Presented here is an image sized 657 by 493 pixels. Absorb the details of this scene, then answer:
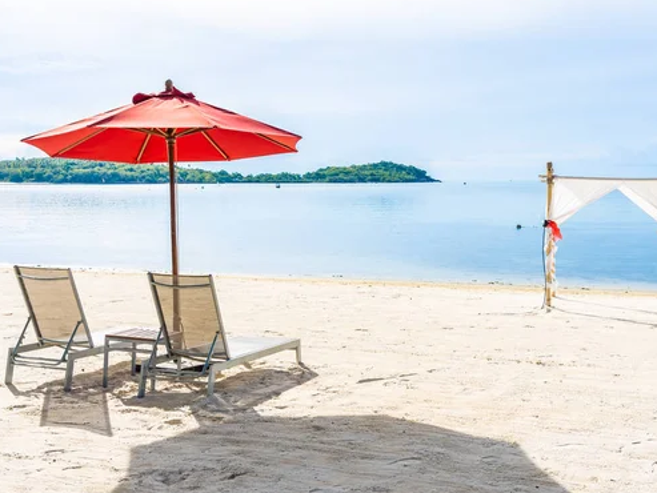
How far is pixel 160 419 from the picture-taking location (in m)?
5.02

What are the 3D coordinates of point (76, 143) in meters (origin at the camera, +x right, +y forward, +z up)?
(-1.83, 6.08, 0.75)

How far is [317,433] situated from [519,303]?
640cm

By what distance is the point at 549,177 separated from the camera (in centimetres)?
984

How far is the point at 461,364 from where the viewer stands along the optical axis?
6.58m

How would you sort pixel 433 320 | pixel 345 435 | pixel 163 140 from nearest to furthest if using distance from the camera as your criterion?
1. pixel 345 435
2. pixel 163 140
3. pixel 433 320

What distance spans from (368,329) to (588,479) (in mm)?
4507

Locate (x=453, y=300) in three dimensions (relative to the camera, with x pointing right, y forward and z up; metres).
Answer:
(1.61, 10.62, -0.70)

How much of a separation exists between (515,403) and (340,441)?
4.67 ft

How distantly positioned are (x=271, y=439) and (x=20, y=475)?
1281 mm

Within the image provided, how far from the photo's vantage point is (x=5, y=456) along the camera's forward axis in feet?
14.1

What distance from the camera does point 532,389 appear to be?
570 centimetres

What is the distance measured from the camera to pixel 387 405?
527 cm

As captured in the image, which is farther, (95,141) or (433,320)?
(433,320)

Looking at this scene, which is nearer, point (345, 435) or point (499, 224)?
point (345, 435)

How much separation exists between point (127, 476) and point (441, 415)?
197cm

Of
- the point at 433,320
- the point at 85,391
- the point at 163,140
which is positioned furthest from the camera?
the point at 433,320

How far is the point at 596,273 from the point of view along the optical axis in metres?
22.5

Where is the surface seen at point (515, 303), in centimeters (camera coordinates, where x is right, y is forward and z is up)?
(238, 1051, -72)

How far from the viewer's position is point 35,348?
235 inches

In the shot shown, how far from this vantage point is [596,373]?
6240 millimetres

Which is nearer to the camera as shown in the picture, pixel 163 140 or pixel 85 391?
pixel 85 391

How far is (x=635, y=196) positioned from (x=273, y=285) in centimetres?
530
